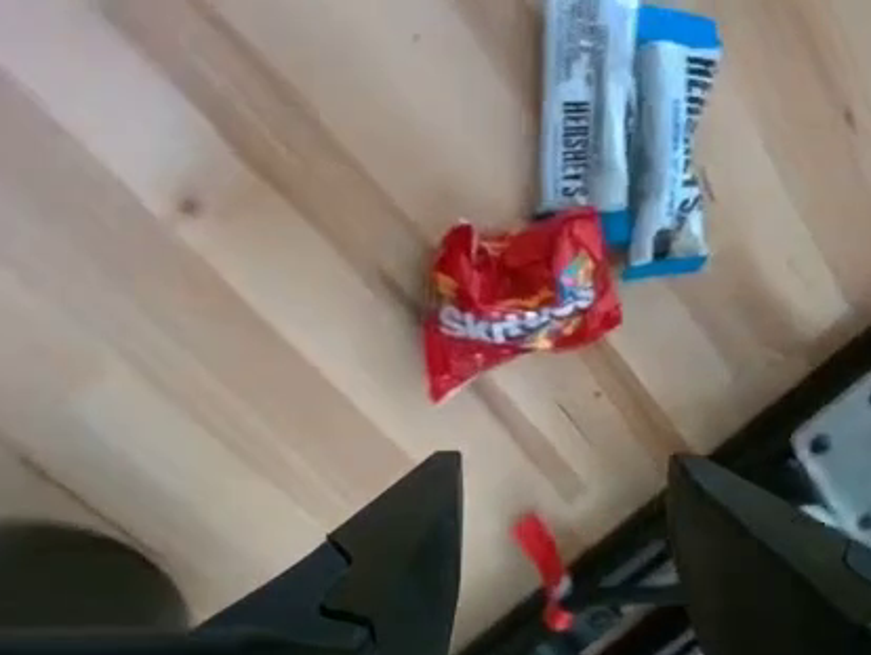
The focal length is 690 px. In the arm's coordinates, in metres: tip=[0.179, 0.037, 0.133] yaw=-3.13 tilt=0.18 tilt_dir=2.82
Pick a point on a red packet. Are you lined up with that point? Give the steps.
Red packet: pixel (522, 302)
Spot straight below the gripper: (489, 280)
Error right in the picture ≈ 0.010 m
Error up in the picture ≈ -0.007 m
Picture right, in the arm's axes = (cos(yaw), sin(yaw)) = (cos(-3.13), sin(-3.13)) = (-1.000, -0.012)
Picture up, in the arm's axes = (-sin(yaw), cos(yaw)) = (0.012, -1.000)
Move = error right × picture right + error up × picture up = 0.010 × (-1.000, -0.012) + (-0.007) × (0.012, -1.000) = (-0.010, 0.007) m
Goal = tip + move = (0.179, 0.037) + (-0.010, 0.007) = (0.169, 0.044) m
Distance to move = √((-0.010)² + 0.007²) = 0.012 m
Lined up (within 0.02 m)? 0.012 < 0.02, so yes
